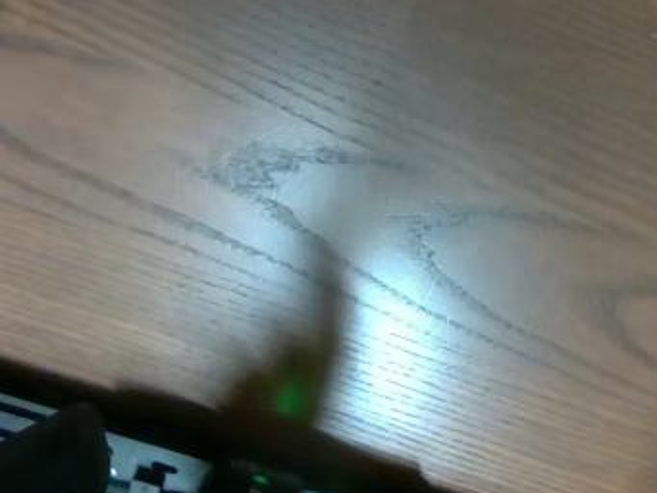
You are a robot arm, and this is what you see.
Need depth of pixel (328, 399) from the camera. Answer in cm. Format: JSON

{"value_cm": 38.8}

Please report the distance between the lens and pixel (101, 189). Answer in cm. Format: JSON

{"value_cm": 35.0}

Measure the straight-line distance from pixel (18, 133) to pixel (101, 189). Answer in cm. Format: JSON

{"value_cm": 4.9}

Find the depth of pixel (51, 220). Answer in cm. Format: JSON

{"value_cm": 36.3}

From the camera, how far is pixel (644, 201)? Answer in cm. Format: JSON

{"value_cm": 30.5}

